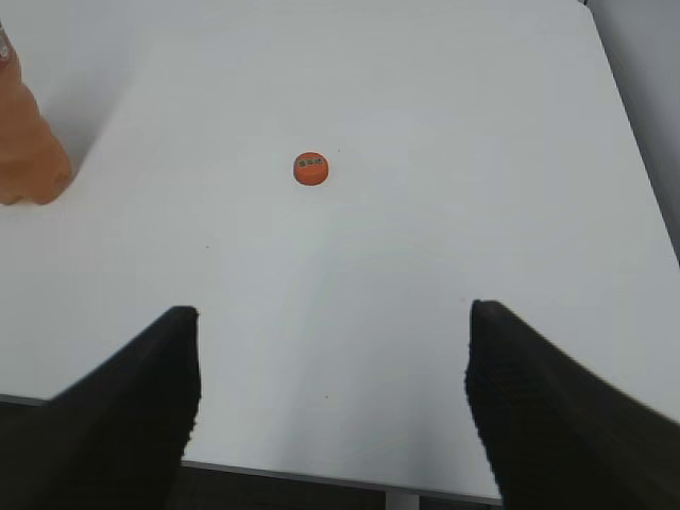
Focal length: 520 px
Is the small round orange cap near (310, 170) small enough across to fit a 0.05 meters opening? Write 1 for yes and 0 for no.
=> 1
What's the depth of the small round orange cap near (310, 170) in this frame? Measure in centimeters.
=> Roughly 43.2 centimeters
